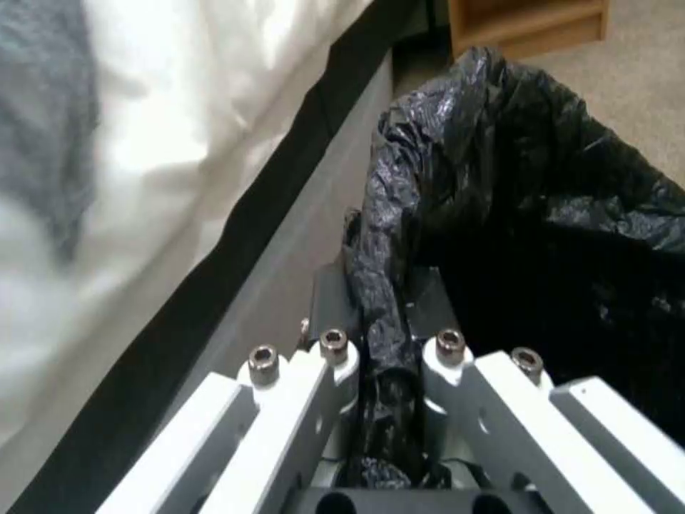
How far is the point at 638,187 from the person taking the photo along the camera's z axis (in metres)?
0.161

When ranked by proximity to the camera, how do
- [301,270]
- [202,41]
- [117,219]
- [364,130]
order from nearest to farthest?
1. [117,219]
2. [202,41]
3. [301,270]
4. [364,130]

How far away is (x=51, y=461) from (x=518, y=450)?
31.2 centimetres

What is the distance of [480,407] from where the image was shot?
0.264 feet

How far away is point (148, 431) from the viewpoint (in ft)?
1.057

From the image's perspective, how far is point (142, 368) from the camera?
0.310m

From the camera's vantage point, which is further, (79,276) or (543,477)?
(79,276)

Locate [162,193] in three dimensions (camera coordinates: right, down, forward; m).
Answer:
(-0.138, -0.038, 0.263)

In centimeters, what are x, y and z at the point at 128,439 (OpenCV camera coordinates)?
(-18.9, 11.8, 30.3)

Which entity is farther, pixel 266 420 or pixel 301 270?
pixel 301 270

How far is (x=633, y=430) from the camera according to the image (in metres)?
0.067

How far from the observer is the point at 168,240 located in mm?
273

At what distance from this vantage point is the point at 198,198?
0.298 m

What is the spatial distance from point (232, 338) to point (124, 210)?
19.1 centimetres

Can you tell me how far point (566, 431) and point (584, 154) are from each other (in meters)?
0.127

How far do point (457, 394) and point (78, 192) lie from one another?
8.95 inches

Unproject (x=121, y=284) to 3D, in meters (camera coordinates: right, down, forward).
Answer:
(-0.154, 0.013, 0.240)

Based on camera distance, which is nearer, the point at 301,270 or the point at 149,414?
the point at 149,414

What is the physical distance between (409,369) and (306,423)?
0.104 feet

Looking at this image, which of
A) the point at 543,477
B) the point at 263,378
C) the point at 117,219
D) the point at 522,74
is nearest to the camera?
the point at 543,477

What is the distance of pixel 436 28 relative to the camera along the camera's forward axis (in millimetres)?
1360

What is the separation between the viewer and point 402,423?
93mm

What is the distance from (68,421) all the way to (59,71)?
0.565ft
